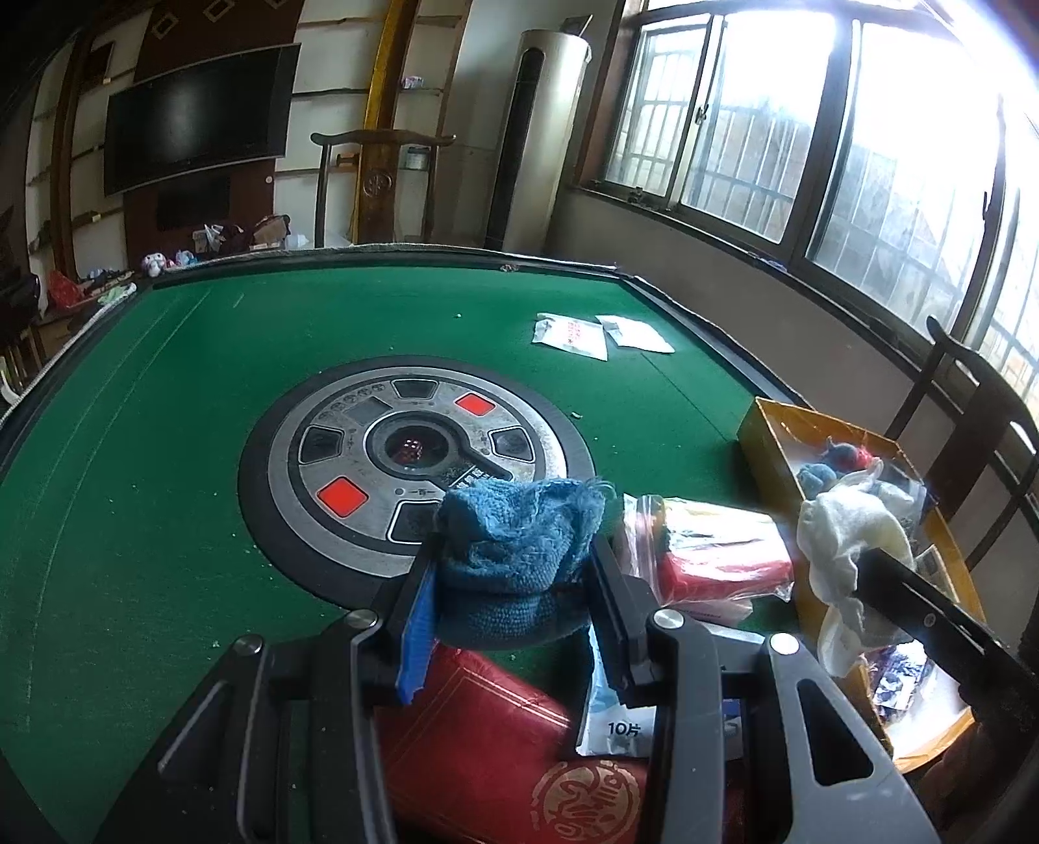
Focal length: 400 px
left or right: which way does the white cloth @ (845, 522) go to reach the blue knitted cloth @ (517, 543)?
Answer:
left
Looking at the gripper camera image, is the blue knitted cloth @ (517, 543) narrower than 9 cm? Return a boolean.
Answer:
true
